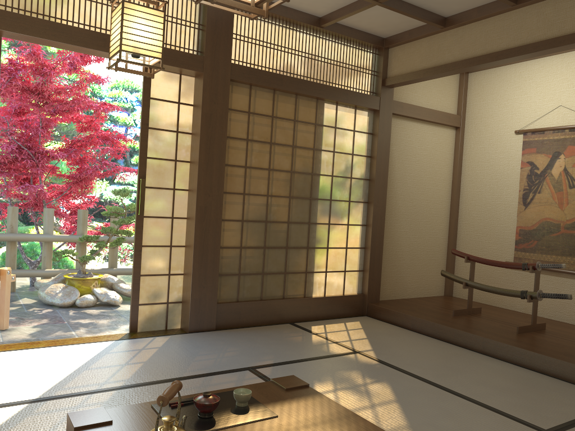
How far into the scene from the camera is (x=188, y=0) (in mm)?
4208

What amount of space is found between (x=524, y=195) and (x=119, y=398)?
458 cm

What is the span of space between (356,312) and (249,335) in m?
1.53

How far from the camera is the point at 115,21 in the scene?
2536 mm

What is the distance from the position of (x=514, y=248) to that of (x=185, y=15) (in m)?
4.18

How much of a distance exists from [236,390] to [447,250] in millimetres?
4728

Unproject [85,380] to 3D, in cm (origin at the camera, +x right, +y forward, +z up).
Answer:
(-124, 306, -101)

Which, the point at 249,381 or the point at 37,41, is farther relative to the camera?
the point at 37,41

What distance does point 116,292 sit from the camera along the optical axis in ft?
19.5

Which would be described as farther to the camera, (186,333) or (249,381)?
(186,333)

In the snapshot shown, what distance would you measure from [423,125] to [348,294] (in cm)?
218

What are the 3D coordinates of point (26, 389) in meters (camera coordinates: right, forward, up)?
(-1.50, 2.87, -1.00)

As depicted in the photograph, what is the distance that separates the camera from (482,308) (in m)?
5.53

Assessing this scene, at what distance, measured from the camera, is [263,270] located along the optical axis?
4.76 m

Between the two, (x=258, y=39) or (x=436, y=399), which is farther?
(x=258, y=39)

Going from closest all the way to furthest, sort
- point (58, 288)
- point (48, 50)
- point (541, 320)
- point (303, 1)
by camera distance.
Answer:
point (303, 1), point (541, 320), point (58, 288), point (48, 50)

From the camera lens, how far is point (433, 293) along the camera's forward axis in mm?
6102

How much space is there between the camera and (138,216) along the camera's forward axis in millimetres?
4177

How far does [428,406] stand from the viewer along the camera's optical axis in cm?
299

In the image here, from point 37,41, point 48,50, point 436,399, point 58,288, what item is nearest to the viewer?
point 436,399

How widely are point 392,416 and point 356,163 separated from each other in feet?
9.96

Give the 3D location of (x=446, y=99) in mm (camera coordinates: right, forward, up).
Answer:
(1931, 6039, 1413)

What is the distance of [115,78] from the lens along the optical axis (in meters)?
9.96
